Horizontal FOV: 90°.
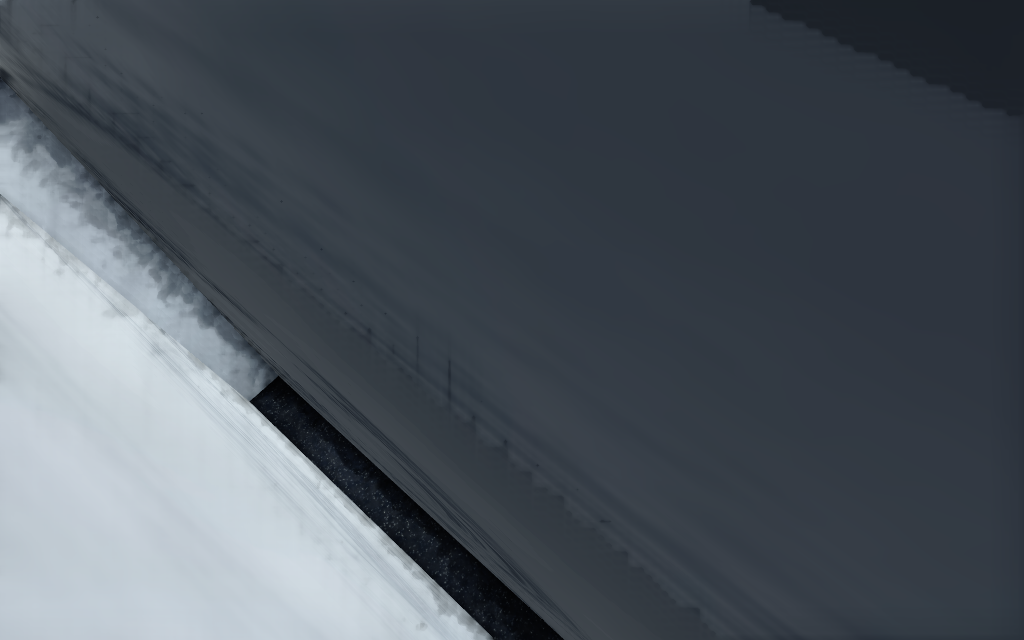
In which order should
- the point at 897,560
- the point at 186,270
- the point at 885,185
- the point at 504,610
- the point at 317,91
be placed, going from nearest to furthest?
the point at 885,185 → the point at 897,560 → the point at 317,91 → the point at 186,270 → the point at 504,610

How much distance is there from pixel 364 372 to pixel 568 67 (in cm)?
50.0

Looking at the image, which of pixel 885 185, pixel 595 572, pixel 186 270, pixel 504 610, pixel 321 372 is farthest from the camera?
pixel 504 610

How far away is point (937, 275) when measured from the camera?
0.083 m

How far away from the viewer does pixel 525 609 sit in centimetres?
191.4

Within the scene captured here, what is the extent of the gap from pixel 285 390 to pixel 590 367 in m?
2.362

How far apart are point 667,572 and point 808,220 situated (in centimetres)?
28.6

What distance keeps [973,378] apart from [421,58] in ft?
0.446

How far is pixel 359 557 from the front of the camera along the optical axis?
76.7 centimetres

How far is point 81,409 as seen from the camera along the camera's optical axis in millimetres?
311

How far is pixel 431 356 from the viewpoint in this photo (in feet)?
1.070

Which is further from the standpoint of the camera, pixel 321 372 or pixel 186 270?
pixel 186 270

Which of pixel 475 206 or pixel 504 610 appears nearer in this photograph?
pixel 475 206

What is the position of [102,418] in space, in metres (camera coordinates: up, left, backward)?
(-0.063, 0.264, -0.330)

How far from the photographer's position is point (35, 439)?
225 millimetres

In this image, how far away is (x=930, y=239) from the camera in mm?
80

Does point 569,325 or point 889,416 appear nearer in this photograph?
point 889,416

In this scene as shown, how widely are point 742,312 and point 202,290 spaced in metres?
1.740

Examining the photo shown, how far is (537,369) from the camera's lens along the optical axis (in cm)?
22.4

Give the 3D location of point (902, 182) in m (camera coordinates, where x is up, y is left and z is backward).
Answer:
(0.021, -0.059, -0.077)

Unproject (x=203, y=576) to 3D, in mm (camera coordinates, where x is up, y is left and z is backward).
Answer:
(-123, 148, -245)

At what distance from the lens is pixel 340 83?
165 millimetres

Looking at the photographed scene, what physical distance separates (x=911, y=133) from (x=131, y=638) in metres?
0.233
